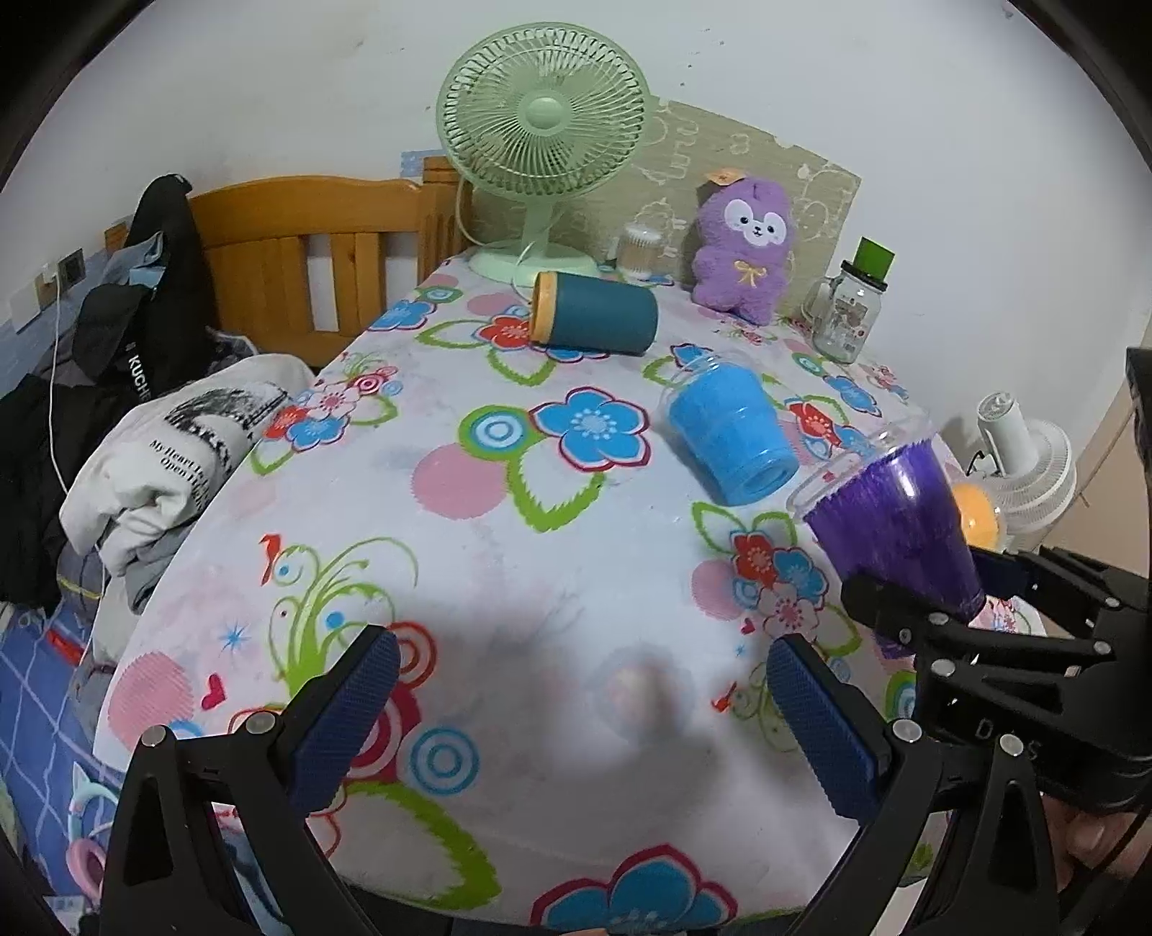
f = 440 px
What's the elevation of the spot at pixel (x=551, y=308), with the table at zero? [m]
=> 0.041 m
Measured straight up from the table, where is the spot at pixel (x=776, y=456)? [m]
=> 0.048 m
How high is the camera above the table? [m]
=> 0.178 m
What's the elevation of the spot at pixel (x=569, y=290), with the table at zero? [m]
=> 0.055 m
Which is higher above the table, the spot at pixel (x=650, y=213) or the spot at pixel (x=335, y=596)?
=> The spot at pixel (x=650, y=213)
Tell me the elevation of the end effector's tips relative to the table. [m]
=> 0.062 m
